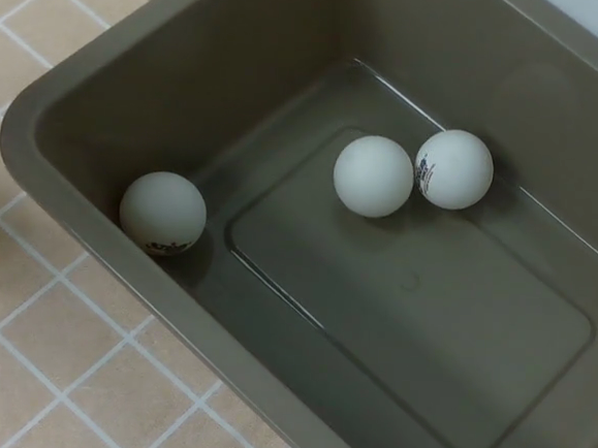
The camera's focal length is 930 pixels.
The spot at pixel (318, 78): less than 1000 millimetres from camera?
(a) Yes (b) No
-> (a) Yes
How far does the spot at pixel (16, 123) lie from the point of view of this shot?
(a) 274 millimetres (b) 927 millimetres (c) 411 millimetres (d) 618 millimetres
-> (c) 411 millimetres
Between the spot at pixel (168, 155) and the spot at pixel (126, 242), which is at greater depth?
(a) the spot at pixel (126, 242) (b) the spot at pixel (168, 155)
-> (b) the spot at pixel (168, 155)
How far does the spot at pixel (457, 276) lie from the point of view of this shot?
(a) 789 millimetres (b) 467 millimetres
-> (b) 467 millimetres
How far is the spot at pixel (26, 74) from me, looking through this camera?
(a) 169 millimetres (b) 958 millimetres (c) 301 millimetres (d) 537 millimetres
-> (d) 537 millimetres
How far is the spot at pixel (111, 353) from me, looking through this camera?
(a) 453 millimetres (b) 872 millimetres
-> (a) 453 millimetres
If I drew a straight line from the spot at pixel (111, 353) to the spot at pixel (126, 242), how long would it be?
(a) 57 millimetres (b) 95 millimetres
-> (b) 95 millimetres
